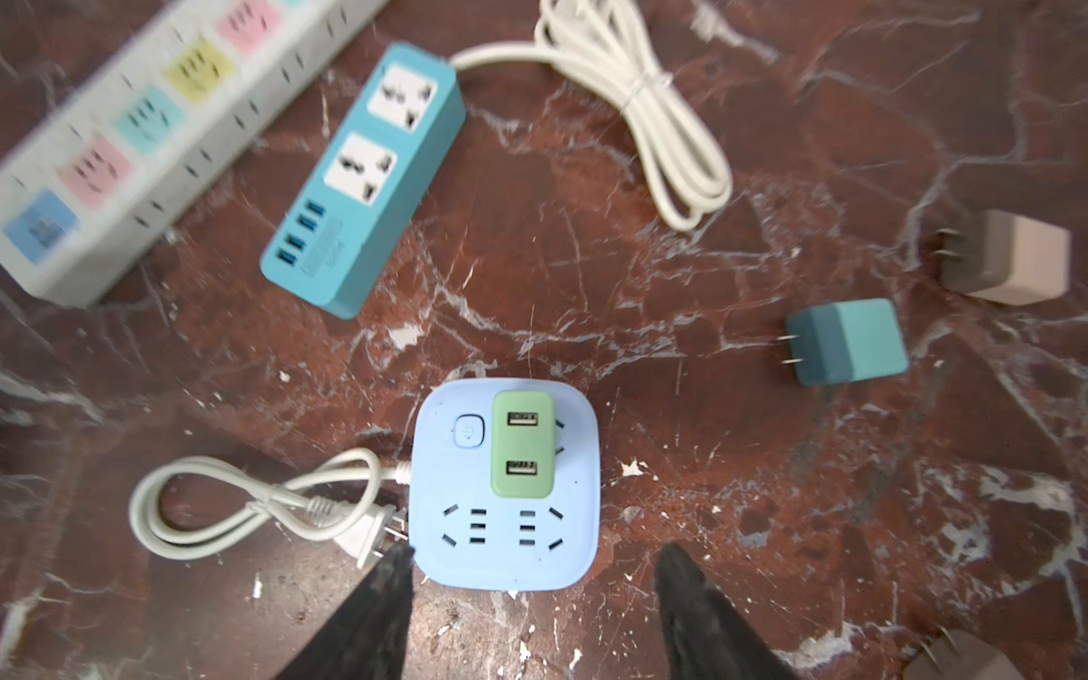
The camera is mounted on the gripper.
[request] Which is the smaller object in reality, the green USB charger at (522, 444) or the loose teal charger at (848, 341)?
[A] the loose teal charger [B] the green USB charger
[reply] B
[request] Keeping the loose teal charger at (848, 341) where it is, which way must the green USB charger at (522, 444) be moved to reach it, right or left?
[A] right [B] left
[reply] A
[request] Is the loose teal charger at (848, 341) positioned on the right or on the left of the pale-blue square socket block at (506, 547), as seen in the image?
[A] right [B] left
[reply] A
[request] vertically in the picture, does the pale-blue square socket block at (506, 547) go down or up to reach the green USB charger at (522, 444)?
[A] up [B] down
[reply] A
